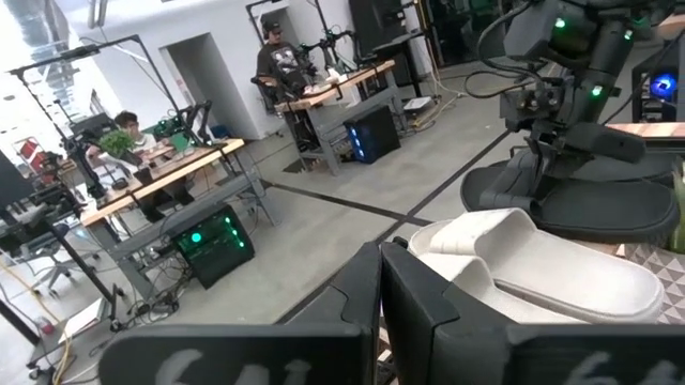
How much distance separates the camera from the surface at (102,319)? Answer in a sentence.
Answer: The distance from the camera to the surface at (102,319) is 2.55m.
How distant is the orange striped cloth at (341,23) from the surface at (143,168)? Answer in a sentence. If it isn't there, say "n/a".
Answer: n/a
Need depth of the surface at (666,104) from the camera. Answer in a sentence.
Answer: The surface at (666,104) lies at roughly 2.01m from the camera.
